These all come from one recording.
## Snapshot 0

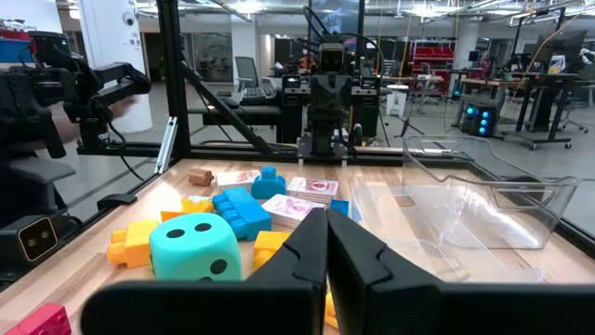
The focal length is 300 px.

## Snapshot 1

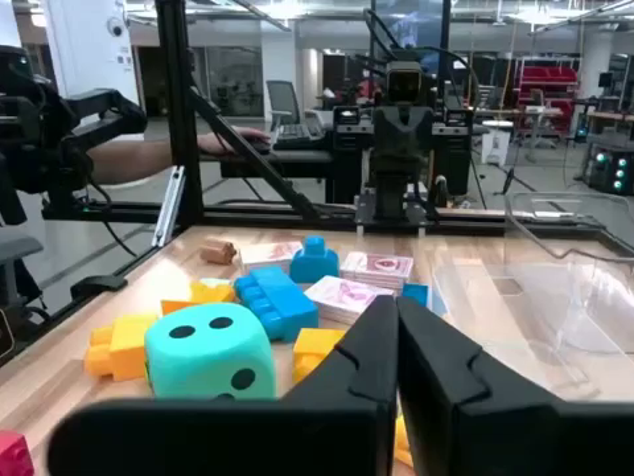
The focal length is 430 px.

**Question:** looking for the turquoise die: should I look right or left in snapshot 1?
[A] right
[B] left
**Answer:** [B]

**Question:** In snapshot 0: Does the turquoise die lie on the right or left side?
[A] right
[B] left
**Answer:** [B]

